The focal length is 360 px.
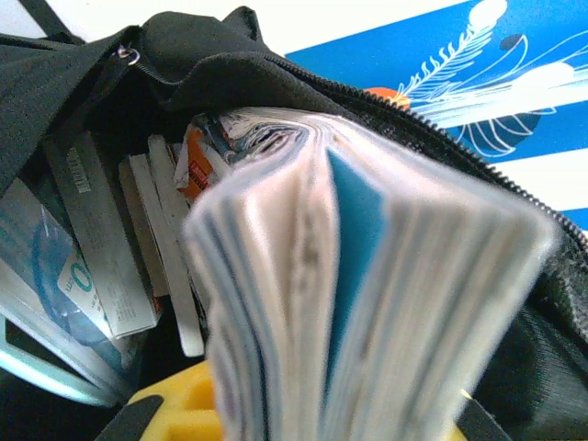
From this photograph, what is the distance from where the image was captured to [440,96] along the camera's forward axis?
0.722 metres

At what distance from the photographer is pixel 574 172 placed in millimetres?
652

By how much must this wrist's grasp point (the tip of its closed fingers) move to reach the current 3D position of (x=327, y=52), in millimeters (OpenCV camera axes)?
(52, -308, 494)

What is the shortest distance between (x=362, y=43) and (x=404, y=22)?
6.9 cm

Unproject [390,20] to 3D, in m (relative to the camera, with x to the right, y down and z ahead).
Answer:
(0.141, -0.295, 0.531)

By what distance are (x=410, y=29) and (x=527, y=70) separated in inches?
10.70

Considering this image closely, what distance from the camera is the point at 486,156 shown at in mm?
730

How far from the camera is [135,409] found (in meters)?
0.059

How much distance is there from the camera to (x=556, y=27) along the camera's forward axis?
559mm

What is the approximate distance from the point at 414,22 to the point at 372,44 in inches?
2.72

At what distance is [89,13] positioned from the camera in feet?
1.217

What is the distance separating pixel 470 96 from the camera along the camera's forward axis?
723 millimetres

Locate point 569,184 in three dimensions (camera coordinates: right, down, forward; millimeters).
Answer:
(504, -66, 656)

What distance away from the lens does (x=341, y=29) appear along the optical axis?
543mm

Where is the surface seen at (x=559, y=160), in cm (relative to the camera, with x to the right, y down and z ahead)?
(49.3, -11.1, 66.4)

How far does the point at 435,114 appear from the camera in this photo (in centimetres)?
78.1

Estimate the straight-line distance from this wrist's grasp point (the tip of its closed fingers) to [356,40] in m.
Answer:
0.578

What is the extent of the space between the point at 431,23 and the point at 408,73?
0.370 feet

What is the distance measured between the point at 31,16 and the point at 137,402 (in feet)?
1.241

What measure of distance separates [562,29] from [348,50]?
0.337 metres
